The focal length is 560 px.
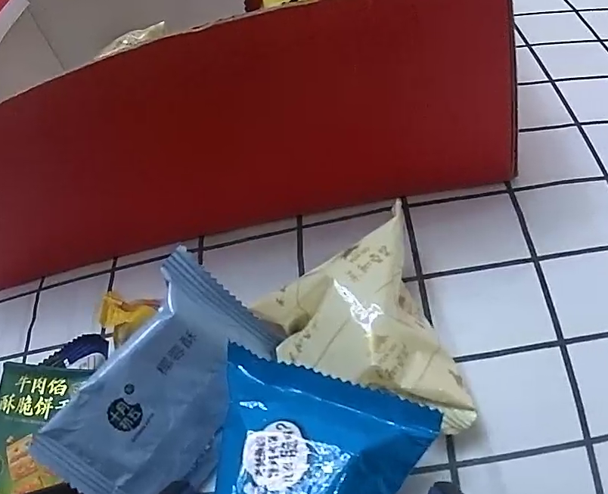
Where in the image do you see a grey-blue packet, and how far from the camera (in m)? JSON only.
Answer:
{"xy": [153, 408], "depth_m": 0.172}

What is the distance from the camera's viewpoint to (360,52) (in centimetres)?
18.2

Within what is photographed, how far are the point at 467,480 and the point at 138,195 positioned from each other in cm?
17.3

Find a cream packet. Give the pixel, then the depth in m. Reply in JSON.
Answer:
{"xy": [372, 332], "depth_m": 0.168}

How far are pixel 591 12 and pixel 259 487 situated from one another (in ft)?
1.14

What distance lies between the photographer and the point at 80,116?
19.6cm

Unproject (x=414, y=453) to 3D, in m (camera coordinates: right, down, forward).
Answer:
(0.032, 0.058, 0.150)

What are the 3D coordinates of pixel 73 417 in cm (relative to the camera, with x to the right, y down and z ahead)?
(-7.3, 5.1, 16.1)

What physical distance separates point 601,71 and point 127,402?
0.950ft

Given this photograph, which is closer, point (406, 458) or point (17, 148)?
point (406, 458)

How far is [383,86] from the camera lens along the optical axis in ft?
0.64

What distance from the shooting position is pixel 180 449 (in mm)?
176

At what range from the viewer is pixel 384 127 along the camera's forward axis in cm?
21.2

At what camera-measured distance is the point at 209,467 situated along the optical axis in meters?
0.18

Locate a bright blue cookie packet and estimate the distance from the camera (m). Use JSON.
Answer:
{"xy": [304, 491], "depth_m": 0.141}

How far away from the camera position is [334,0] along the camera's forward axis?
16.4cm

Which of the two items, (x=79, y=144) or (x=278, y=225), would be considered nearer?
(x=79, y=144)

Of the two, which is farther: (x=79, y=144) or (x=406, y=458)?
(x=79, y=144)

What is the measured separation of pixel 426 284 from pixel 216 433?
3.85 inches

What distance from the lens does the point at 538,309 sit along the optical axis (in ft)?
0.65
